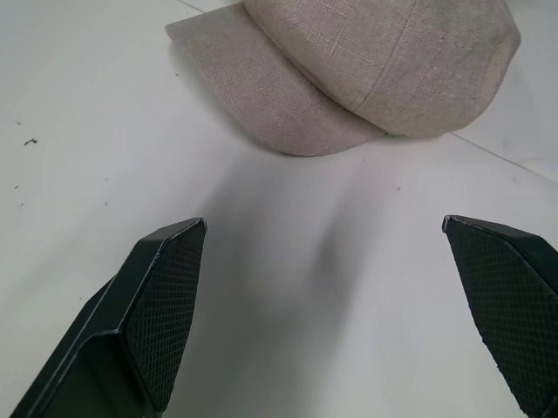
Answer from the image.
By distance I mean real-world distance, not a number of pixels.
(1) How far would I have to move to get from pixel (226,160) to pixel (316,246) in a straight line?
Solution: 68 mm
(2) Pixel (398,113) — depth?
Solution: 191 mm
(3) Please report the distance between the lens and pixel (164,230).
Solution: 87 mm
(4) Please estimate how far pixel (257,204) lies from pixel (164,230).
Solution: 99 mm
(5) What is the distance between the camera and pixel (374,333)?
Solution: 162 mm
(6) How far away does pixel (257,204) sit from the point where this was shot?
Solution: 184 mm
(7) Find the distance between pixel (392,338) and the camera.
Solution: 161 mm
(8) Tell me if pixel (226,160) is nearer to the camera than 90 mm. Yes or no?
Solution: no
